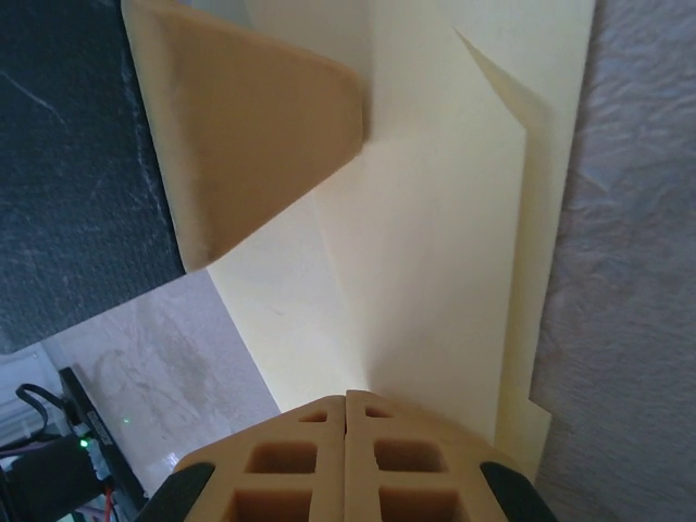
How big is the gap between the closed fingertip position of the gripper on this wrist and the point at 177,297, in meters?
0.106

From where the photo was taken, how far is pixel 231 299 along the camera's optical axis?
0.140 metres

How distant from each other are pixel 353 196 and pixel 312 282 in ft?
0.091

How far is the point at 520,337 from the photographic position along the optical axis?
0.071 metres

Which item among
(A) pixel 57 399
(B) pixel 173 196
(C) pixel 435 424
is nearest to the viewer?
(B) pixel 173 196

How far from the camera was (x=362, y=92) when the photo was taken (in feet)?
0.259

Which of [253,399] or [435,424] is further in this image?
[253,399]

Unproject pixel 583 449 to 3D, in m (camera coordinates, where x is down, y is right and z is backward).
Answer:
(0.031, 0.038, -0.068)

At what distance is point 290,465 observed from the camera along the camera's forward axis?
0.241ft

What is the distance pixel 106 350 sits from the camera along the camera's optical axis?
298mm

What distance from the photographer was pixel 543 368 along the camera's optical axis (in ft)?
0.228

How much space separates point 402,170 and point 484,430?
0.051m

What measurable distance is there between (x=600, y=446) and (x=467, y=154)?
0.165ft

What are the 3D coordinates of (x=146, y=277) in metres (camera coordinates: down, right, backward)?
(0.003, -0.027, -0.058)

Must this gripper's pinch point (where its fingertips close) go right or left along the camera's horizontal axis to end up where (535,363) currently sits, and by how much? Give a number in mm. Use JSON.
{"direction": "right", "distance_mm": 31}

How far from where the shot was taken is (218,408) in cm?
17.7

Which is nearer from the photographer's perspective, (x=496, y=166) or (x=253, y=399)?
(x=496, y=166)

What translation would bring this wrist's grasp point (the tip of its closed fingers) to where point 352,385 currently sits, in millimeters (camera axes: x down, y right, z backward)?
(-2, 1, -13)

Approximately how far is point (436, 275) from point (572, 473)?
0.131 feet

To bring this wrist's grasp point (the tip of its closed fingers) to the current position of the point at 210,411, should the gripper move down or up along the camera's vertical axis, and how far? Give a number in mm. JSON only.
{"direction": "down", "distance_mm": 32}

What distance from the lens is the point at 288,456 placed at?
0.073 meters

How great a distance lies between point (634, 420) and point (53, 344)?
0.567 metres

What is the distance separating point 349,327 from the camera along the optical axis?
0.100 m

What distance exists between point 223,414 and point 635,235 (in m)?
0.163

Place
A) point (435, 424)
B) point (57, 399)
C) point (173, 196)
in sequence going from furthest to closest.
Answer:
1. point (57, 399)
2. point (435, 424)
3. point (173, 196)

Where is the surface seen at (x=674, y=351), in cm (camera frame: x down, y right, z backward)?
(1.2, 4.3, -5.6)

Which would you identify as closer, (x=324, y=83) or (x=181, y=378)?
(x=324, y=83)
